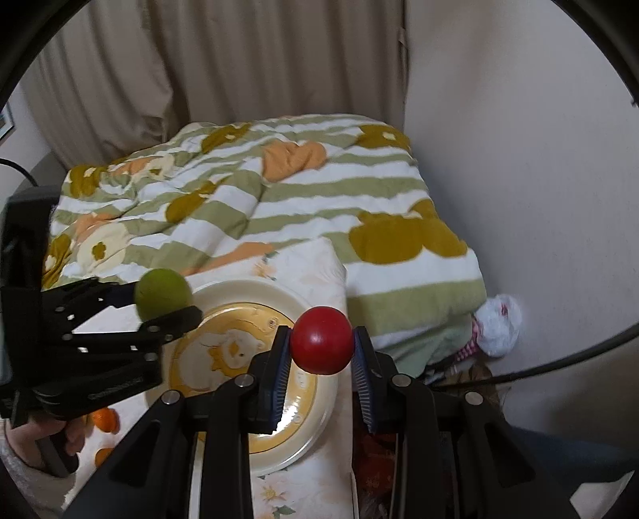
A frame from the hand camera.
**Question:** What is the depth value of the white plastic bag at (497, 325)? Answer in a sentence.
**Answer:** From the lens, the white plastic bag at (497, 325) is about 49.3 cm away.

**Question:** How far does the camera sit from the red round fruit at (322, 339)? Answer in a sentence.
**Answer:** The z-distance from the camera to the red round fruit at (322, 339) is 10.6 cm.

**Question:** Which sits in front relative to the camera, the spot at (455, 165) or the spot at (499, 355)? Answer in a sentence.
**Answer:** Looking at the spot at (455, 165) and the spot at (499, 355), what sits nearer the lens is the spot at (499, 355).

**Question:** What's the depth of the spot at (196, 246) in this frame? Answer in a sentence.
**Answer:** The estimated depth of the spot at (196, 246) from the camera is 50.5 cm.

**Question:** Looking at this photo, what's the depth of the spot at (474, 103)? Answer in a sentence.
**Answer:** The spot at (474, 103) appears at a camera distance of 47.2 cm.

